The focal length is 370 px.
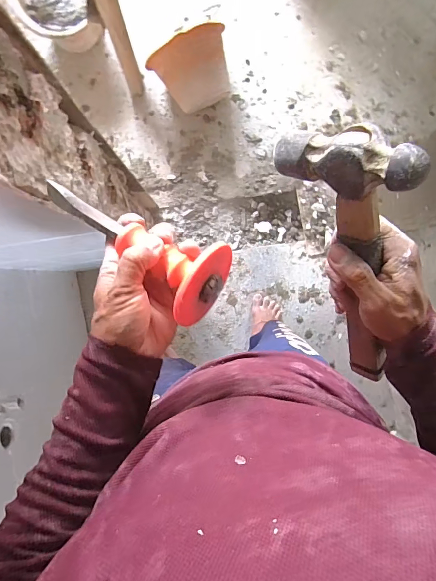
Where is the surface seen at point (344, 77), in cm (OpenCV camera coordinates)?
(42.2, -70.3, 122.5)

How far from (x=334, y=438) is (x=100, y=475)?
0.20m

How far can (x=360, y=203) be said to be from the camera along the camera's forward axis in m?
0.26

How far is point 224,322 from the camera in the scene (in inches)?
51.97

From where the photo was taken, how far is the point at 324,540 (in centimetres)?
17.8

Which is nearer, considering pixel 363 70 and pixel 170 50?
pixel 170 50

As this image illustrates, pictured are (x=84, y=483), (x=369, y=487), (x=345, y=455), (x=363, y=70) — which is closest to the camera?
(x=369, y=487)

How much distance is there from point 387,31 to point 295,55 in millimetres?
307

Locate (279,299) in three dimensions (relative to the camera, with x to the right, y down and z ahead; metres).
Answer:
(0.223, 0.033, 1.295)

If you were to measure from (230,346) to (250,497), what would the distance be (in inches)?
42.73

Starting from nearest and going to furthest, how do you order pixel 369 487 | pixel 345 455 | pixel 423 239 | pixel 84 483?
pixel 369 487
pixel 345 455
pixel 84 483
pixel 423 239

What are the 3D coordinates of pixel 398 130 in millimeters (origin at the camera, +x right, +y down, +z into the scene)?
(609, -535, 1219)

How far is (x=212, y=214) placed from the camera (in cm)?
127.8

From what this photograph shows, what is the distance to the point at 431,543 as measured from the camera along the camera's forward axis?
167 mm

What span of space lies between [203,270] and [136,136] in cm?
112.5

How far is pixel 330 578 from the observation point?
161 mm

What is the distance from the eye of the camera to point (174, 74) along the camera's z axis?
3.637 ft

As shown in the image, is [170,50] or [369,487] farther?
[170,50]

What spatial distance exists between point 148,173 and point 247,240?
0.40m

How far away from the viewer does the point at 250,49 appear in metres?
1.24

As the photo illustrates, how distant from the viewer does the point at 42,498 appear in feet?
0.97

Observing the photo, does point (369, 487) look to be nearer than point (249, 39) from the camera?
Yes

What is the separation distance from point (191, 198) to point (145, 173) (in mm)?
170
